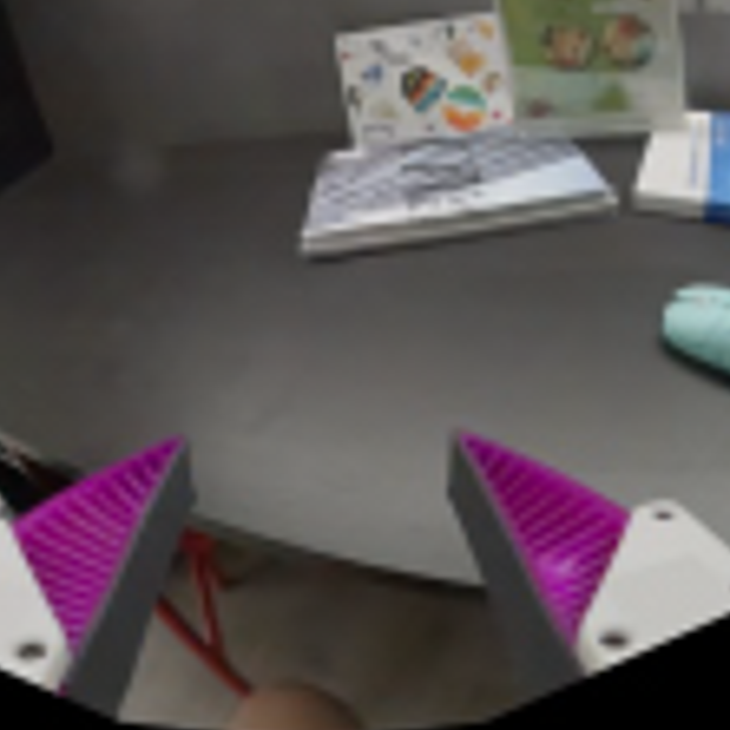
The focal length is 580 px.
> How far are the light mint-green mouse at <726, 332> and the flat booklet at <450, 187> from each other? In centimetres, please. Number only.
33.2
> Does the gap between the lens and the flat booklet at <450, 187> exceed 120 centimetres?
no
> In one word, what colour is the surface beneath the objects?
Grey
> Depth of the light mint-green mouse at <726, 332> from the viewer? In centimetres, please. Number only.
31.5
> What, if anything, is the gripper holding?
The gripper isn't holding anything.
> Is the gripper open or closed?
The gripper is open.
